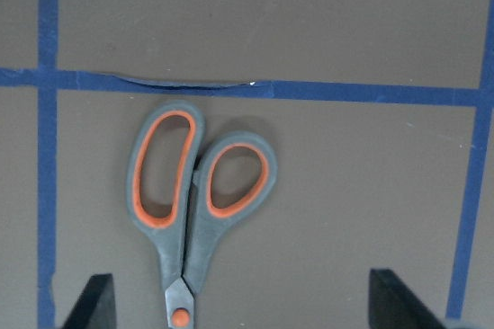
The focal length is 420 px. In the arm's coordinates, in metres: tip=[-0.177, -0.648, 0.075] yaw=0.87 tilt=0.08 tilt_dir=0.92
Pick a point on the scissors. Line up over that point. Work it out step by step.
Scissors: pixel (184, 247)
Where the gripper would land: (221, 226)
Gap right in the image ≈ -0.020 m
Gap up in the image ≈ -0.013 m
Image right, in the arm's axes = (cos(yaw), sin(yaw)) = (cos(0.87), sin(0.87)) = (0.645, 0.764)
Image up, in the arm's axes = (-sin(yaw), cos(yaw)) = (-0.764, 0.645)
Move = gap right × image right + gap up × image up = -0.020 × (0.645, 0.764) + (-0.013) × (-0.764, 0.645) = (-0.003, -0.024) m
Target = tip + move = (-0.177, -0.648) + (-0.003, -0.024) = (-0.180, -0.672) m
Length of the move = √((-0.003)² + (-0.024)²) = 0.024 m
Lined up already (within 0.02 m)? 0.024 ≥ 0.02, so no
